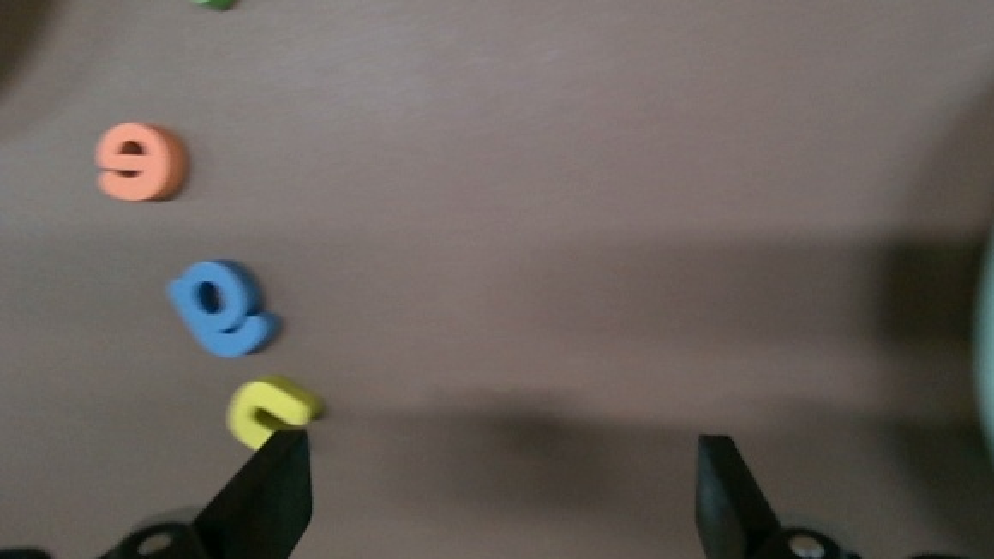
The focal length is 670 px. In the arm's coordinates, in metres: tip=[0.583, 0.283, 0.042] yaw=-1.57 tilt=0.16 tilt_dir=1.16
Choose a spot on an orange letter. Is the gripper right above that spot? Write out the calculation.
Orange letter: pixel (143, 158)
Spot straight below the gripper: (540, 388)
Offset right in the image ~ -0.129 m
Offset up in the image ~ 0.074 m
Image right, in the arm's axes = (cos(yaw), sin(yaw)) = (cos(-1.57), sin(-1.57)) = (0.001, -1.000)
Image up, in the arm's axes = (-sin(yaw), cos(yaw)) = (1.000, 0.001)
Move = offset right * image right + offset up * image up = -0.129 * (0.001, -1.000) + 0.074 * (1.000, 0.001) = (0.074, 0.129) m
Goal = tip + move = (0.583, 0.283) + (0.074, 0.129) = (0.657, 0.412) m
Distance to move = sqrt(0.074**2 + 0.129**2) = 0.149 m
Lined up (within 0.02 m)? 0.149 >= 0.02, so no
